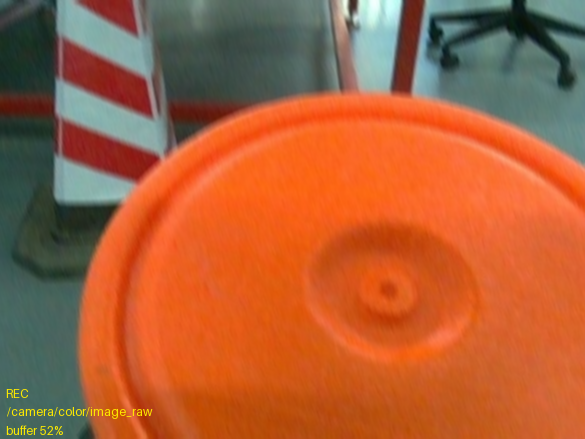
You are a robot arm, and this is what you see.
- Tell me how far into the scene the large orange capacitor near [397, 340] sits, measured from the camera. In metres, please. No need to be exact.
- Around 0.07 m.
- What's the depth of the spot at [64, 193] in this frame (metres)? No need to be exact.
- Around 1.07 m.
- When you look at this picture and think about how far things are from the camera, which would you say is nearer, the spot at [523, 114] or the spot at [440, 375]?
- The spot at [440, 375].
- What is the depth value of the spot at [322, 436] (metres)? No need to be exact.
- Around 0.07 m.
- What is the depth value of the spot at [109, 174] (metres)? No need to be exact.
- Around 1.07 m.
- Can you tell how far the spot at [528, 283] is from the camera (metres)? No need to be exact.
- Around 0.06 m.
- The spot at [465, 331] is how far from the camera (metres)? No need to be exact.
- Around 0.06 m.
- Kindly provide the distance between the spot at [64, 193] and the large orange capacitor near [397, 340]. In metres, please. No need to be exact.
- Around 1.08 m.
